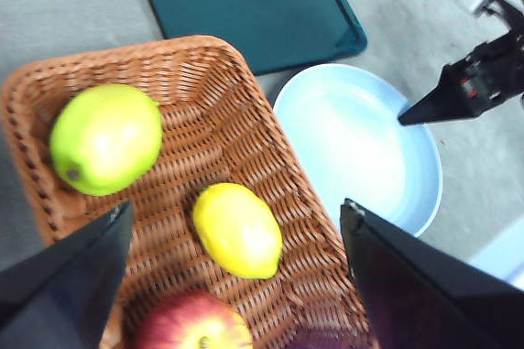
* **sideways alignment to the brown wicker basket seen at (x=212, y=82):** 2.5 cm to the left
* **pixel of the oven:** no oven in view
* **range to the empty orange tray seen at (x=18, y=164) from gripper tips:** no empty orange tray in view
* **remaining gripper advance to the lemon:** 15.1 cm
